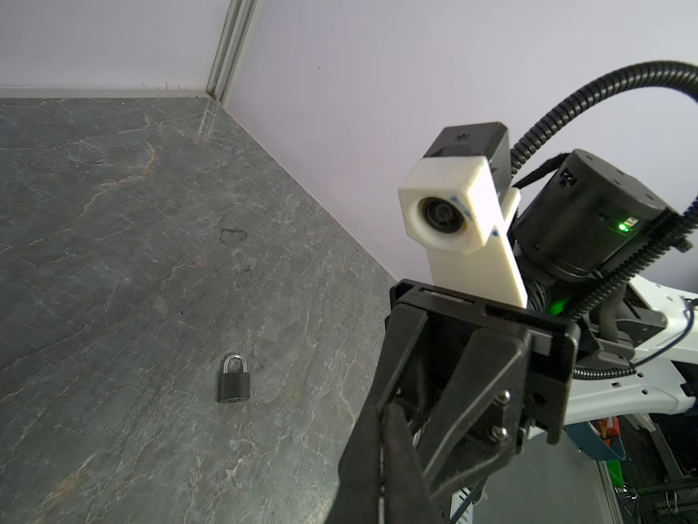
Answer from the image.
Please tell me the depth of pixel column 59, row 280 as seen from the camera.
33.5 centimeters or so.
Guess how far pixel column 163, row 265 is from the lens.
About 40.2 centimeters from the camera.
Where along the depth axis is pixel column 152, row 164, counting from the camera?
48.4 centimeters or so.
hey which is further back, pixel column 182, row 396 or pixel column 251, row 205
Pixel column 251, row 205 lies farther out.
When you look at this picture and think about how far things are from the camera, which would you say is nearer, pixel column 568, row 191 or pixel column 492, row 355?
Pixel column 492, row 355, it seems.
Can you measure pixel column 152, row 164 to pixel column 182, row 396?
That's roughly 33.7 centimeters.
